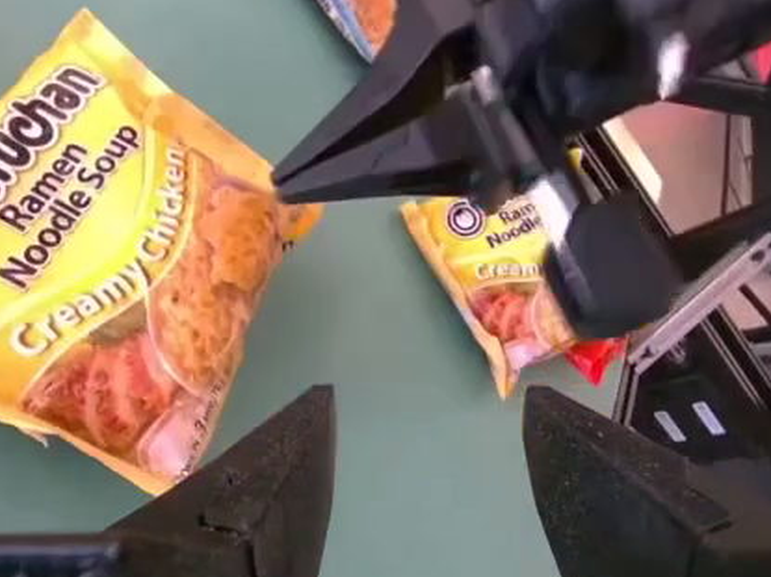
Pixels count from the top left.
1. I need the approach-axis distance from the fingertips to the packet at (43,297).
6.1 centimetres
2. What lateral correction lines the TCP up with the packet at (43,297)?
left 10.3 centimetres
